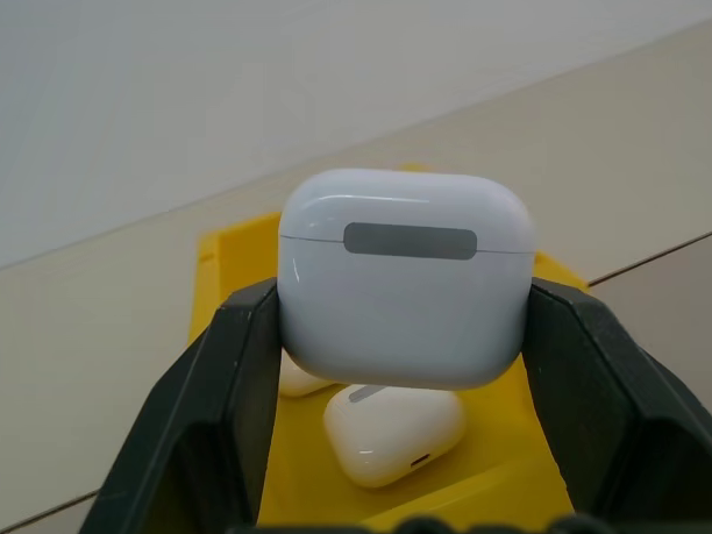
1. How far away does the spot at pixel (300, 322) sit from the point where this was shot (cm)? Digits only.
9
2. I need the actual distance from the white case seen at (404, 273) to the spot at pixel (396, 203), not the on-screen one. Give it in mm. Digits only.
13
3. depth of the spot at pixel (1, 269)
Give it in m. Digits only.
0.48
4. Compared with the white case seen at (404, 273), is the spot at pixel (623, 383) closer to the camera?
Yep.
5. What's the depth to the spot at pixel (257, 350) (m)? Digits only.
0.08
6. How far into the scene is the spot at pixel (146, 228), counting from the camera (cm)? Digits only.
49
